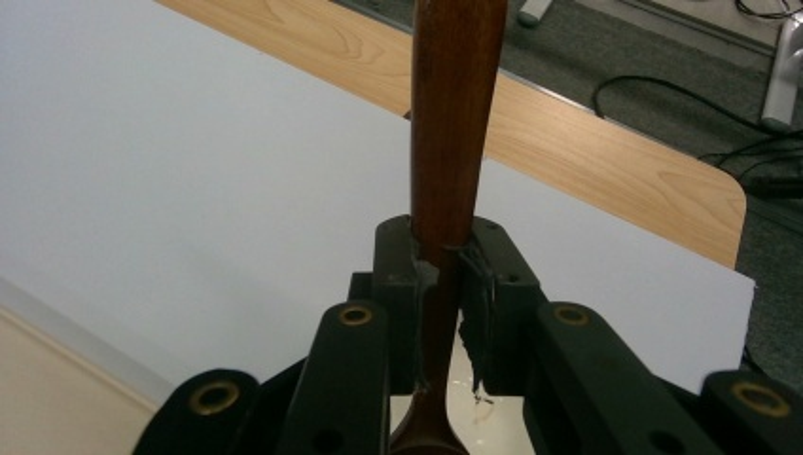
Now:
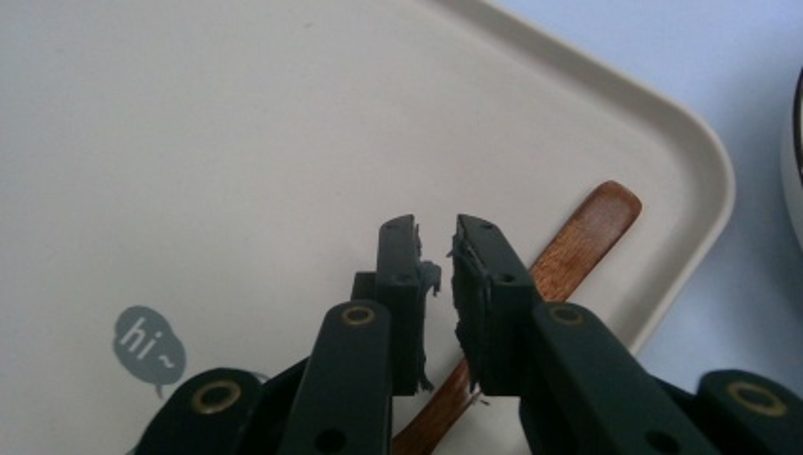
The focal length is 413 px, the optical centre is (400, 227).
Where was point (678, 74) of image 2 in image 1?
hidden
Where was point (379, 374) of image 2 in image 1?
on the gripper
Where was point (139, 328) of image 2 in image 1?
out of view
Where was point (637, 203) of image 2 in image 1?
out of view
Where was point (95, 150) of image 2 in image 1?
out of view
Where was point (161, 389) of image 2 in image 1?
out of view
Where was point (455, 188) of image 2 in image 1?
out of view
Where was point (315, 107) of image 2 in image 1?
out of view
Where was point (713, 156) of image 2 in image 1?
out of view
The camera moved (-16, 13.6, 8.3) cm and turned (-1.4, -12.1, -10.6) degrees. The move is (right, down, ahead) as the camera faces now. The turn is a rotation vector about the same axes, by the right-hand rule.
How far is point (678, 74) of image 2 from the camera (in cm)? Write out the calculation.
Same point in image 1: hidden, so can't triangulate
Estimated depth ~ 16.5 cm
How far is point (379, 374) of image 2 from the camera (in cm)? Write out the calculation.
Same point in image 1: it moves with the camera, so can't triangulate
Estimated depth ~ 5.8 cm
